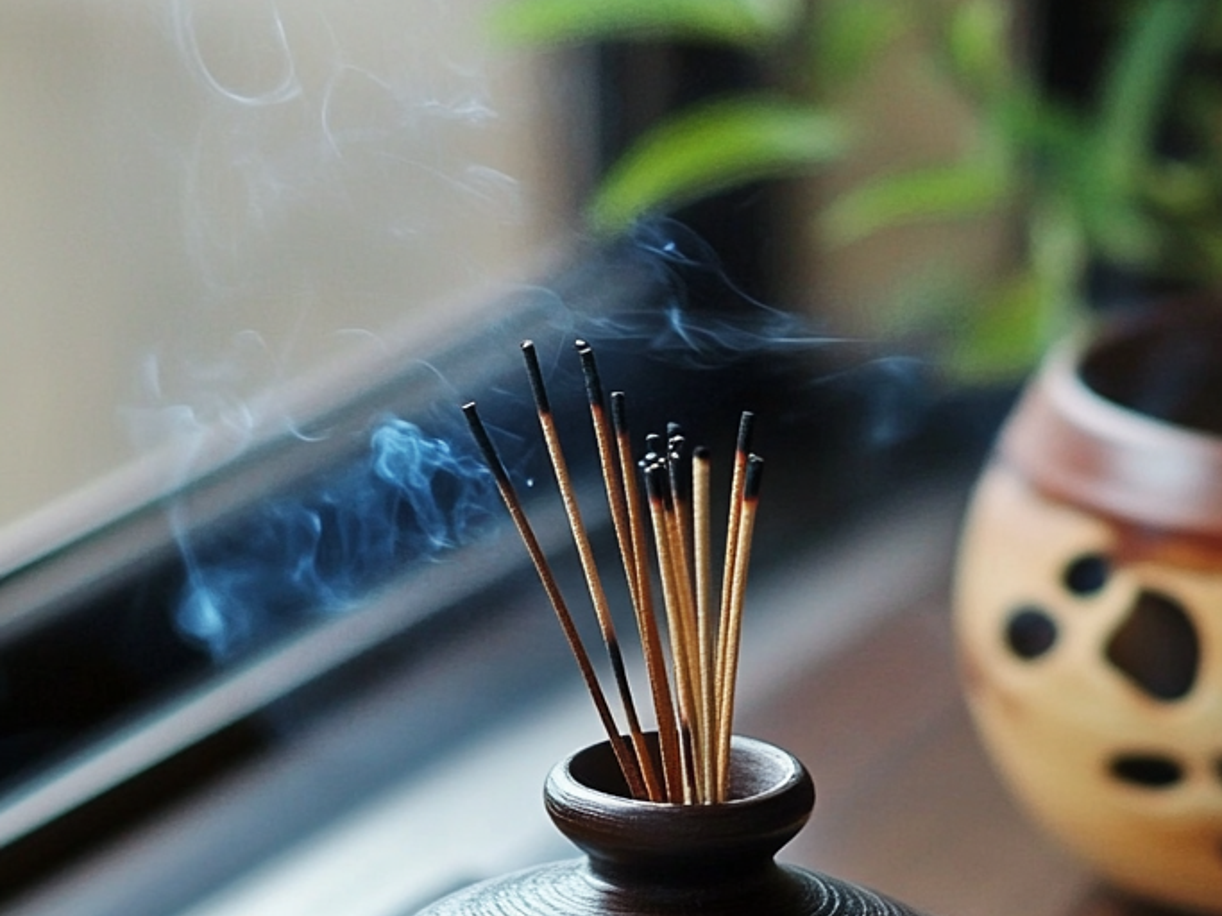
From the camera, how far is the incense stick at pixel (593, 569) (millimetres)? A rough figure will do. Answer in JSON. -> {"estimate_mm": 635}
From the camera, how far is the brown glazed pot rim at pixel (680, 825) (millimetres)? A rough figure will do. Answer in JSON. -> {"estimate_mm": 618}
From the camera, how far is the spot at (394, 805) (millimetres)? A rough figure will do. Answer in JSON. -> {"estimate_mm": 912}
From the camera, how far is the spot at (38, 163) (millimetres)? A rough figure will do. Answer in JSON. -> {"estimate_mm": 937}
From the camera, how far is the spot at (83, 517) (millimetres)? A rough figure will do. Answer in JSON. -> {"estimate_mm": 941}
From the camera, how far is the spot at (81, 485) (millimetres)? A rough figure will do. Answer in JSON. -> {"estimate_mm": 951}
